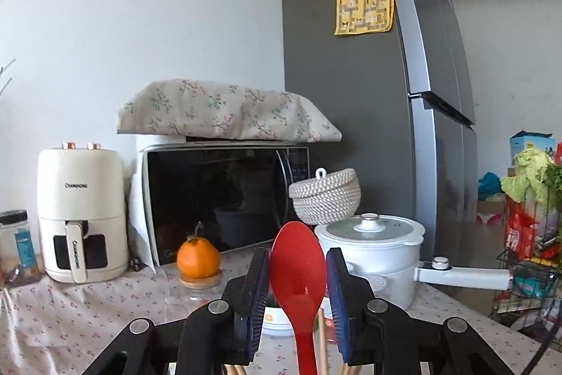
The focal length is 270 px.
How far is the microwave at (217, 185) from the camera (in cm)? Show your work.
Actual size ≈ 26.0 cm
Endpoints: (213, 140), (225, 251)
Size in pixels = √((225 - 213)² + (251 - 140)²) = 112 px
Distance = focal length · actual size / size in pixels = 270 · 26.0 / 112 = 62.7 cm
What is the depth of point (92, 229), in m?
0.429
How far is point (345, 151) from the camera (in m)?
0.895
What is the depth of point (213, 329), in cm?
6.9
